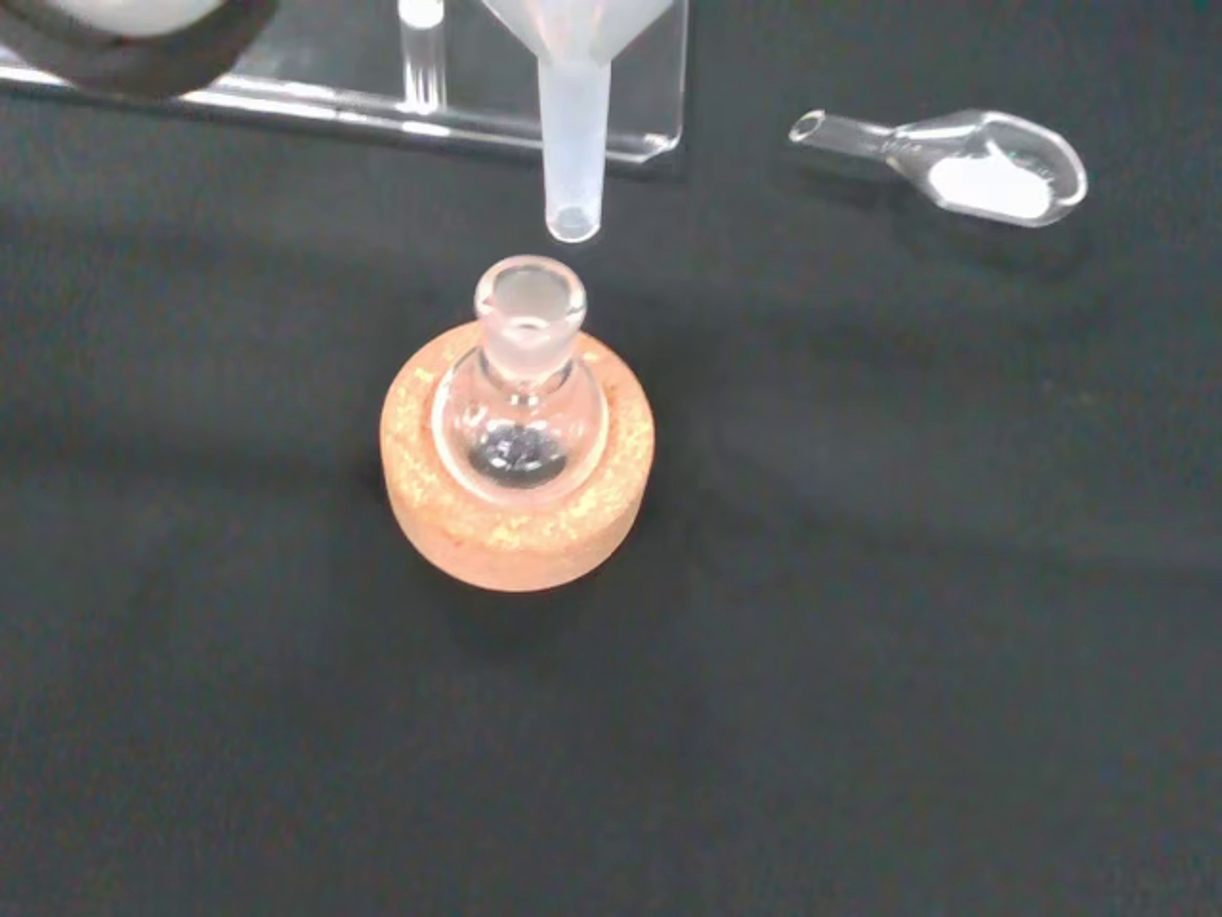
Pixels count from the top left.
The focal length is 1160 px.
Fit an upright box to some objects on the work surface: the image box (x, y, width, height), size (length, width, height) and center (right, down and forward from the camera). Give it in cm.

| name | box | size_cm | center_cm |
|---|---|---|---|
| glass weighing funnel | [789, 109, 299, 118] | [10.6, 3.2, 2.0] | [11.9, -10.8, 42.4] |

